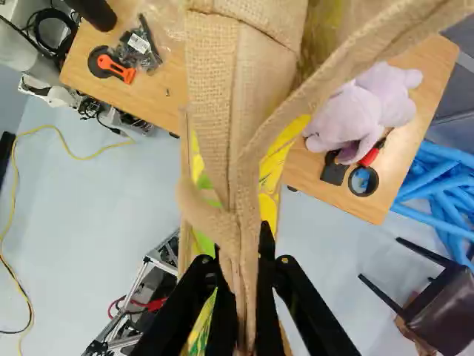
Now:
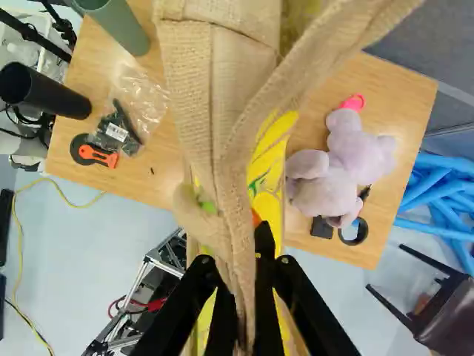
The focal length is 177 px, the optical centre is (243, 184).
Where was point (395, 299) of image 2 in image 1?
[386, 292]
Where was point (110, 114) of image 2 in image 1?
[134, 28]
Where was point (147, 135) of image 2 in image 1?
[167, 53]
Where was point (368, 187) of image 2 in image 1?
[384, 138]
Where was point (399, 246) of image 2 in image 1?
[396, 239]
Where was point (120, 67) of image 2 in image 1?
out of view
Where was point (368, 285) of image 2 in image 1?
[361, 275]
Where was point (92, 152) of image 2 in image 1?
[110, 63]
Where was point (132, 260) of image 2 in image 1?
[126, 220]
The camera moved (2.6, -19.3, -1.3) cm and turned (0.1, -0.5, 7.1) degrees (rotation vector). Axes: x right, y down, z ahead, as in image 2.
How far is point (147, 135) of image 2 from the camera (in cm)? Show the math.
In image 1: (167, 53)
Lens distortion: small
Without the rotation = (167, 53) rotated by (-0.1, 0.5, -7.1) degrees = (153, 64)
Shift in y = 64 - 135 = -71 px
Pixels from centre = 64 - 184 = -120 px
Depth = (focal length × move down - pixels from centre × move ahead) / shift = (177 × (-19.3) - (-120) × (-1.3)) / (-71) = (-3416.1 - 156) / (-71) = -3572.1 / (-71) = 50.3 cm
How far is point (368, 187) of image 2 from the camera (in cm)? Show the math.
In image 1: (384, 138)
Lens distortion: small
Without the rotation = (384, 138) rotated by (-0.1, 0.5, -7.1) degrees = (380, 121)
Shift in y = 121 - 187 = -66 px
Pixels from centre = 121 - 184 = -63 px
Depth = (focal length × move down - pixels from centre × move ahead) / shift = (177 × (-19.3) - (-63) × (-1.3)) / (-66) = (-3416.1 - 81.9) / (-66) = -3498 / (-66) = 53.0 cm
